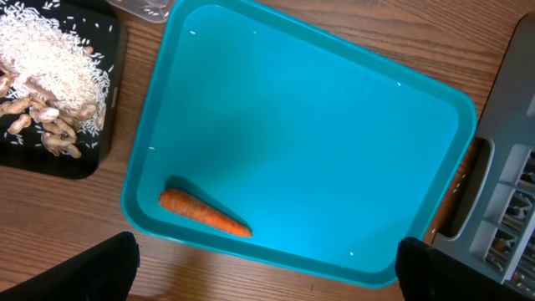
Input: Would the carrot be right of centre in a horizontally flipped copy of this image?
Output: yes
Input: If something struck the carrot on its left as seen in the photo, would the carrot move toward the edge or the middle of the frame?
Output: the middle
